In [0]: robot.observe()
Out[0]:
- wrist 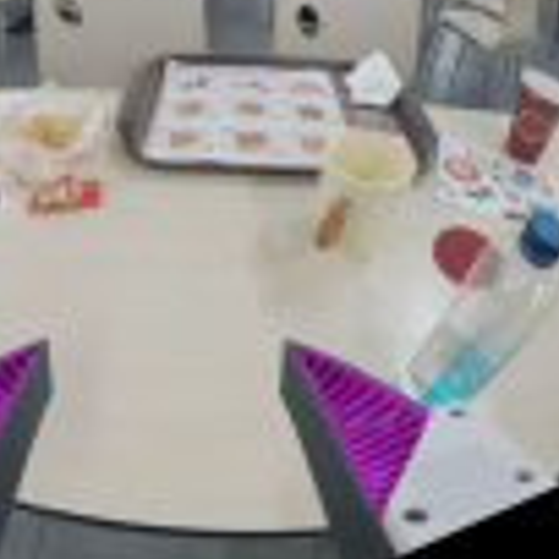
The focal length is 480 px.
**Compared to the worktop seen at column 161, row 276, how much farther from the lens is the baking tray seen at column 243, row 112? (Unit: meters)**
Approx. 0.180 m.

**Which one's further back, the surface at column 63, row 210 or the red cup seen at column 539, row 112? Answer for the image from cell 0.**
The red cup seen at column 539, row 112.

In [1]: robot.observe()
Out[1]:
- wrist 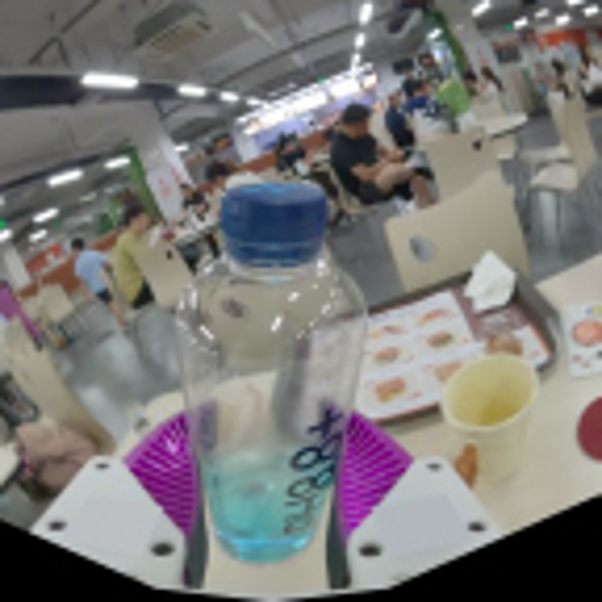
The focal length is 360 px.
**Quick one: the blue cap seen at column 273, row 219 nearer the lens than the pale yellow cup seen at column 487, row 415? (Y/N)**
Y.

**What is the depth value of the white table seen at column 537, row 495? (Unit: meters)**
Approx. 0.251 m.

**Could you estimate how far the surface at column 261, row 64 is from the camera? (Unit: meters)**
Approx. 6.113 m.

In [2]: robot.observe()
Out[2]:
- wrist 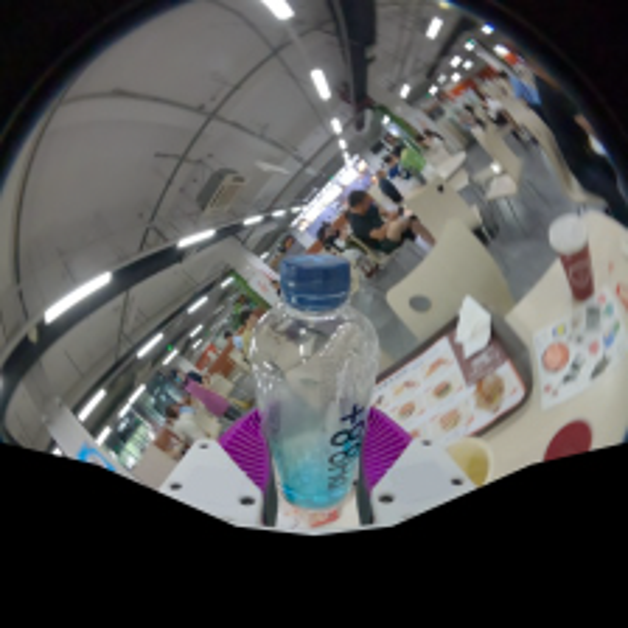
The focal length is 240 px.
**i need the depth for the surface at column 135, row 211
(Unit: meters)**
Approx. 2.773 m.

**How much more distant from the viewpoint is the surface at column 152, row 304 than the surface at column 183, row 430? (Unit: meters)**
Approx. 2.478 m.

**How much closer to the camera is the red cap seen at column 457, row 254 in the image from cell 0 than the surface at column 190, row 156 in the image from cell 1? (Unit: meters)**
6.285 m.

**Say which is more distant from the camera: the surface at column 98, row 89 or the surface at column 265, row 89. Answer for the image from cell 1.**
The surface at column 265, row 89.

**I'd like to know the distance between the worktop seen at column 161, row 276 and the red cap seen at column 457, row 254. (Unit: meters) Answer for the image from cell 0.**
Approx. 0.328 m.

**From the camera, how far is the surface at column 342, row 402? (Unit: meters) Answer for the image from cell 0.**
Approx. 0.122 m.

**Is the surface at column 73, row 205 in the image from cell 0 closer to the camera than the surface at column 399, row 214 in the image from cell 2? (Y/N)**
Y.

